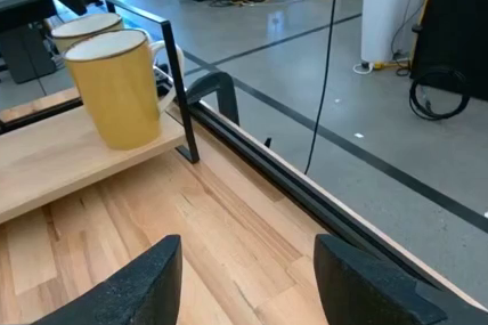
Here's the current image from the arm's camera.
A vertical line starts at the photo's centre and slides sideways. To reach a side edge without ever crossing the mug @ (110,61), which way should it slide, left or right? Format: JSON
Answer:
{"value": "right"}
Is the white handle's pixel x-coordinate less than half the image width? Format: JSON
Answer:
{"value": "yes"}
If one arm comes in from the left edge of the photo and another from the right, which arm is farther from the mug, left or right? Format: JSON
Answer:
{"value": "right"}
